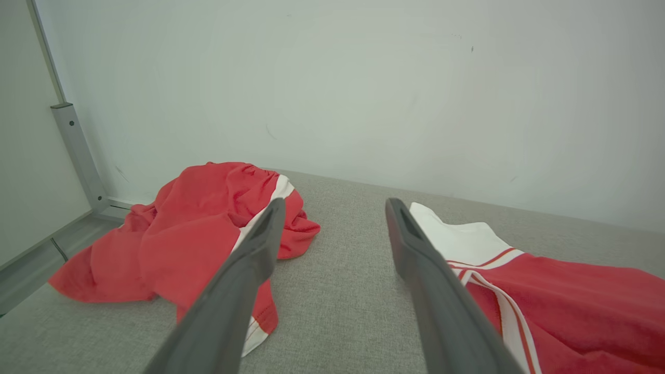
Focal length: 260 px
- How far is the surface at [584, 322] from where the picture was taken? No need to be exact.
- Its depth is about 18 cm.
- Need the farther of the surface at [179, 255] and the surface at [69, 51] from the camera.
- The surface at [69, 51] lies farther out.
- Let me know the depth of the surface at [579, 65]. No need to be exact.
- Estimated at 43 cm.
